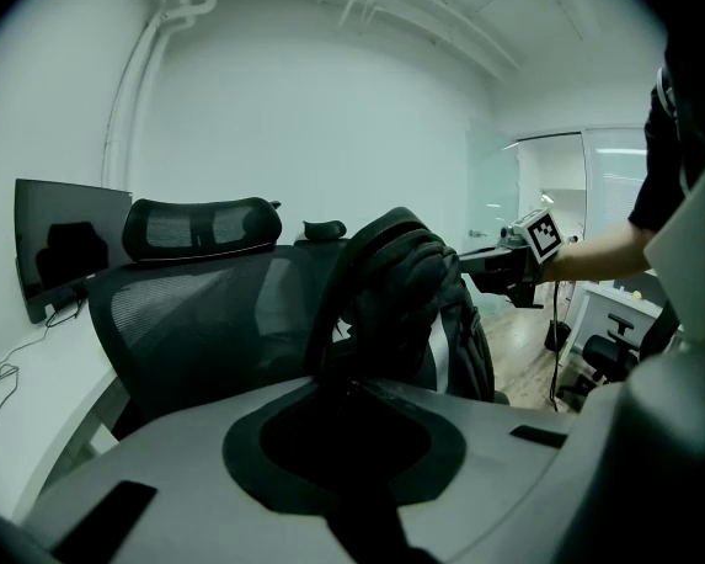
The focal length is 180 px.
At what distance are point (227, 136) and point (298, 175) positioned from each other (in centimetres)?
62.4

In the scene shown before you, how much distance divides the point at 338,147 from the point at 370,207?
578mm

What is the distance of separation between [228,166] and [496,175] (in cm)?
298.4

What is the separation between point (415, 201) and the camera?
1.729 metres

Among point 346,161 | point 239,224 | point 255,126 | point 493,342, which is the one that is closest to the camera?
point 239,224

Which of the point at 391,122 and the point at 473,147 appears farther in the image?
the point at 473,147

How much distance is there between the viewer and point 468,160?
1.806m

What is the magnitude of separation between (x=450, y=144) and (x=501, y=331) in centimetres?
222.9

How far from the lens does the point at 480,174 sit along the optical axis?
1878 mm

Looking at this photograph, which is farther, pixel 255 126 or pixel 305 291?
pixel 255 126

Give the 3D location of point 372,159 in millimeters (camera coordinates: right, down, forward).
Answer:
(186, -1072, 1470)

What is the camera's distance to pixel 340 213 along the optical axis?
4.925 feet

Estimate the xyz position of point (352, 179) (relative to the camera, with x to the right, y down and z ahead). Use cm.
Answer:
(1.0, -86.6, 145.8)

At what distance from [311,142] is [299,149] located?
0.120 meters

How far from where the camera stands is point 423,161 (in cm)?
164.9

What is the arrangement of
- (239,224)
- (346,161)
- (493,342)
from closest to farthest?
(239,224) → (346,161) → (493,342)

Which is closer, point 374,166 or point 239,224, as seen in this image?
point 239,224

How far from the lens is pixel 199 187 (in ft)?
3.270

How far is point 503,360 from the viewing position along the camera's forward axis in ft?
4.718

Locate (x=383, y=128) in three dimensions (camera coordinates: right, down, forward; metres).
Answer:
(0.302, -1.394, 1.424)

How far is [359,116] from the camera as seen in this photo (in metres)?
1.321

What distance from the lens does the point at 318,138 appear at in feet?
4.131

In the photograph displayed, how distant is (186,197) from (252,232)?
115.9 cm
